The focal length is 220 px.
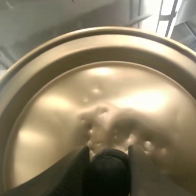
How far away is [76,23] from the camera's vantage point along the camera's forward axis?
7.775 ft

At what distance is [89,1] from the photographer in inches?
88.01

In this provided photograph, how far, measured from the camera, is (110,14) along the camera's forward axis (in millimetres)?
2430

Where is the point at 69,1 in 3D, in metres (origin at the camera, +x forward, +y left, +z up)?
(2.161, 0.261, 0.908)

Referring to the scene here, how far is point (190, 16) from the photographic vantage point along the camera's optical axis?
295.1cm

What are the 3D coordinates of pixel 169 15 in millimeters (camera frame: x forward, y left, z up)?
(2334, -776, 896)

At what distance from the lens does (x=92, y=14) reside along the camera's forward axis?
2.35 m

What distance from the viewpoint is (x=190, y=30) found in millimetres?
4417

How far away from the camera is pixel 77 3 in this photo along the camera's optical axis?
87.01 inches

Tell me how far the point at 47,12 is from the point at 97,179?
227.3 cm

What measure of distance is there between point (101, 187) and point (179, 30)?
15.658 feet

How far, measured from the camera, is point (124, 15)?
98.65 inches

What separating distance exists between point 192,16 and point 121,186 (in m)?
3.35

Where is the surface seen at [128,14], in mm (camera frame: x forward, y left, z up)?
(2518, -349, 950)

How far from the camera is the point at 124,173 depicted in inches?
4.55
